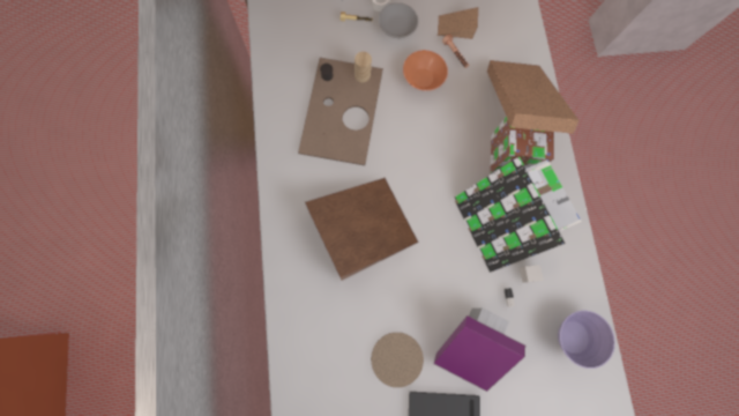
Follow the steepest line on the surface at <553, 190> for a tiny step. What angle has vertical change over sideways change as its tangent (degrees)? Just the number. 0
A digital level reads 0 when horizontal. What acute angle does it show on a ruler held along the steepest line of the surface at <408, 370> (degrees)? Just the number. 0
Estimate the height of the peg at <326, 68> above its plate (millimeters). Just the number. 25
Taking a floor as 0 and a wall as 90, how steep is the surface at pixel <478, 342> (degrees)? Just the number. 52
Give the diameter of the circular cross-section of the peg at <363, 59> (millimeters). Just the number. 32
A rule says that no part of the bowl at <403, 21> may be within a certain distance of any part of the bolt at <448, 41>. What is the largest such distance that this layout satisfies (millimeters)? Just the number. 58
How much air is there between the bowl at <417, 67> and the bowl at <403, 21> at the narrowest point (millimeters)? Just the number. 45
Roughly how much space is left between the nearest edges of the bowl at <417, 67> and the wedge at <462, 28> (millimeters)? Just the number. 70
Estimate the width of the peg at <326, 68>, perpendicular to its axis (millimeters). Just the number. 26
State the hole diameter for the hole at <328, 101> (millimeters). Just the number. 20
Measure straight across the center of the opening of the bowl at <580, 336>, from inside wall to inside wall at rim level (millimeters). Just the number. 92
